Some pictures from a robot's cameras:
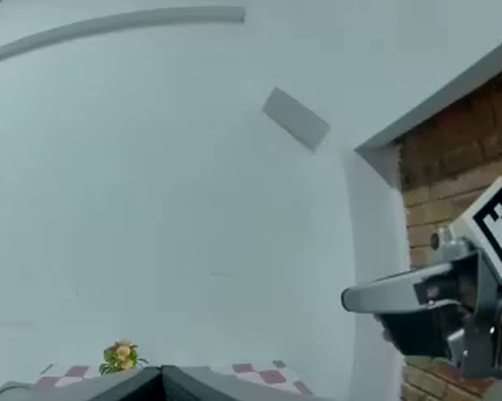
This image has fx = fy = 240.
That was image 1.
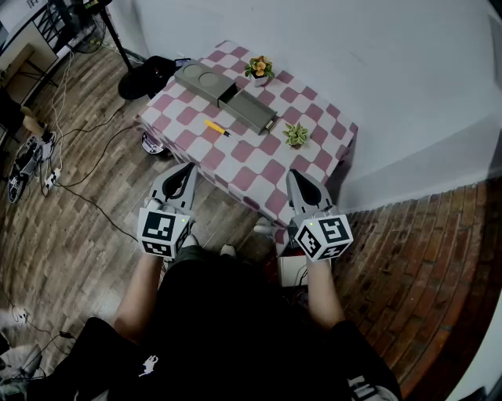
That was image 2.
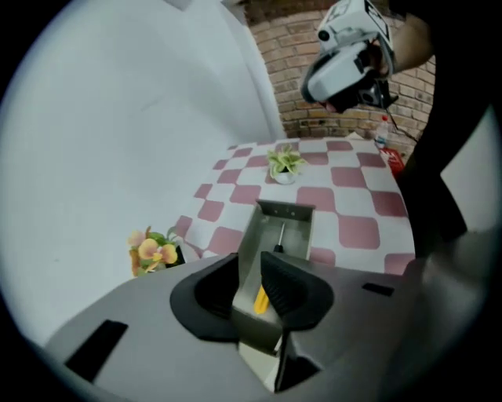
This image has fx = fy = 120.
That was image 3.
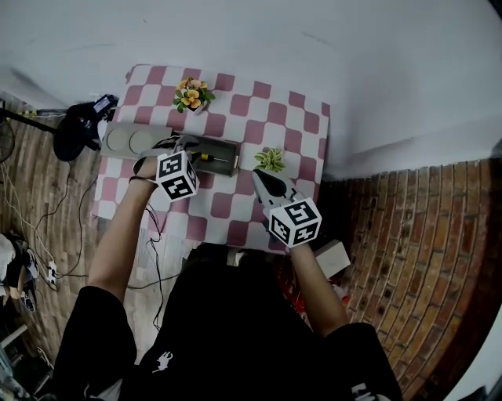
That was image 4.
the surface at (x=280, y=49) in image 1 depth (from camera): 103.7cm
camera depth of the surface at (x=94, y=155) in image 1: 71.4cm
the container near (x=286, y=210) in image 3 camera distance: 21.3cm
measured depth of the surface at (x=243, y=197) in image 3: 30.9cm
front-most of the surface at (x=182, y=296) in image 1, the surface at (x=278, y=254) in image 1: The surface at (x=182, y=296) in image 1
